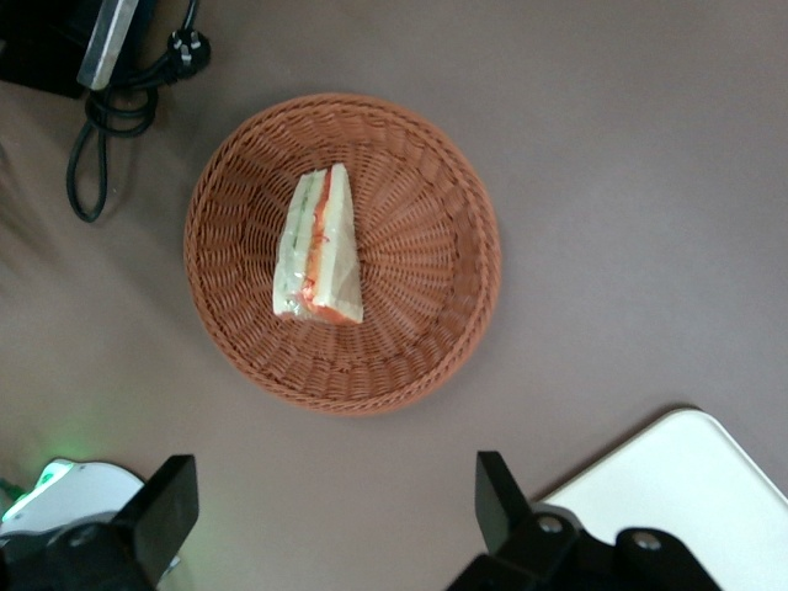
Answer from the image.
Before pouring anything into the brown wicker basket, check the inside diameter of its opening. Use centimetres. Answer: 27 cm
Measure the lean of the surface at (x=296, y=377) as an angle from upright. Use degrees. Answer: 32 deg
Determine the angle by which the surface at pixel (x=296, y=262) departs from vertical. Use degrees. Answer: 38 deg
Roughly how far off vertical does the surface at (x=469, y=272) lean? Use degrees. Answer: 26 deg
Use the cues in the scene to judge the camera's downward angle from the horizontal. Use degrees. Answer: 75 deg
